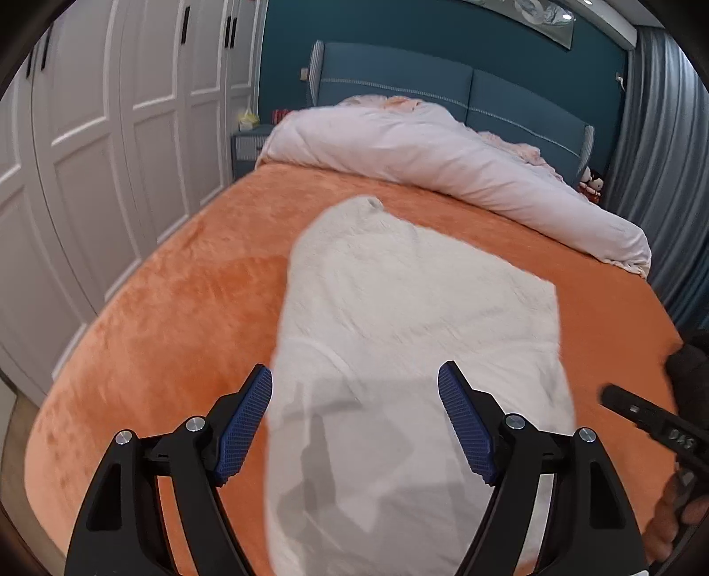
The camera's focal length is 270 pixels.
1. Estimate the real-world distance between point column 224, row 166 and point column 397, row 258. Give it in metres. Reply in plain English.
Approximately 1.658 meters.
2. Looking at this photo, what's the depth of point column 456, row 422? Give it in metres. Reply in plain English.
Maybe 0.089 meters.
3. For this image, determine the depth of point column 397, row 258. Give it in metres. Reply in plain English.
I'd estimate 0.232 meters.
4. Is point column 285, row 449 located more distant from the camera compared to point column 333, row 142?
No.
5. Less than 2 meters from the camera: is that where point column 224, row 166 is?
Yes.
